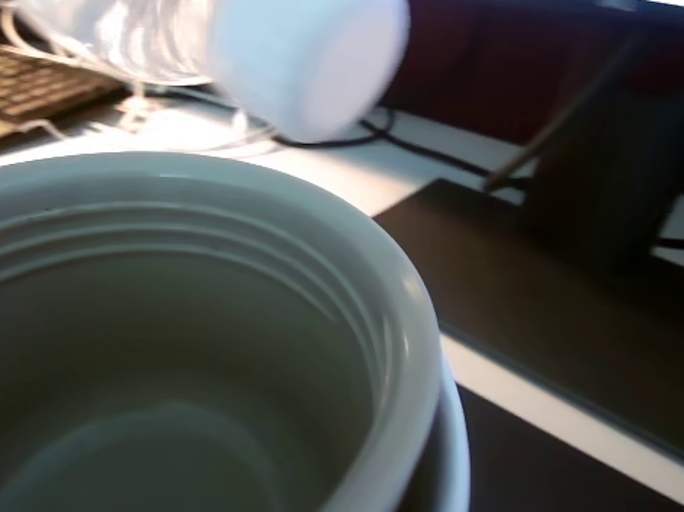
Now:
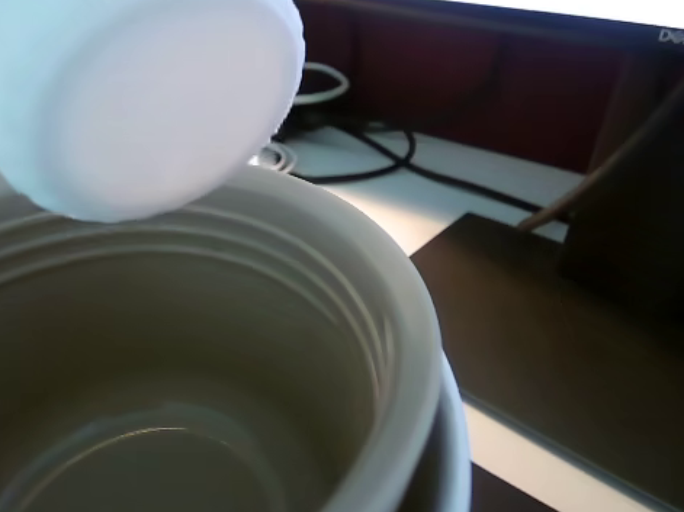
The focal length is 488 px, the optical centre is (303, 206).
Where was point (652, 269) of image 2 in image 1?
[596, 223]
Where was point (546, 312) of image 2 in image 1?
[502, 258]
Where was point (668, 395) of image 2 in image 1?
[601, 325]
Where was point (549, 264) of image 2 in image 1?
[508, 222]
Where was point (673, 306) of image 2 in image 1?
[612, 257]
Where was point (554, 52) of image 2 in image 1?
[527, 39]
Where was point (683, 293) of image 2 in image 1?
[622, 245]
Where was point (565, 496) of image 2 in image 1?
[504, 395]
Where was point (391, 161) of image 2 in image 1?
[371, 132]
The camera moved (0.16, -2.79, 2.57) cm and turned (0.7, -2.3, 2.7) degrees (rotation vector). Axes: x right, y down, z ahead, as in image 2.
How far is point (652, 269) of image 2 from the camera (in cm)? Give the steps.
Match in image 1: (596, 223)
Lens distortion: small
Corrected for the turn = (596, 223) rotated by (-0.7, 2.3, -2.7) degrees = (624, 215)
Disparity in y = 215 − 269 = -54 px
Pixels from centre = 215 − 206 = 9 px
Depth = (focal length × move down − pixels from centre × move ahead) ÷ disparity = (488 × (-2.79) − 9 × 2.57) ÷ (-54) = (-1361.52 − 23.13) ÷ (-54) = -1384.65 ÷ (-54) = 25.6 cm
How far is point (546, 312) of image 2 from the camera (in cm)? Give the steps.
Match in image 1: (502, 258)
Lens distortion: small
Corrected for the turn = (502, 258) rotated by (-0.7, 2.3, -2.7) degrees = (528, 255)
Disparity in y = 255 − 312 = -57 px
Pixels from centre = 255 − 206 = 49 px
Depth = (focal length × move down − pixels from centre × move ahead) ÷ disparity = (488 × (-2.79) − 49 × 2.57) ÷ (-57) = (-1361.52 − 125.93) ÷ (-57) = -1487.45 ÷ (-57) = 26.1 cm
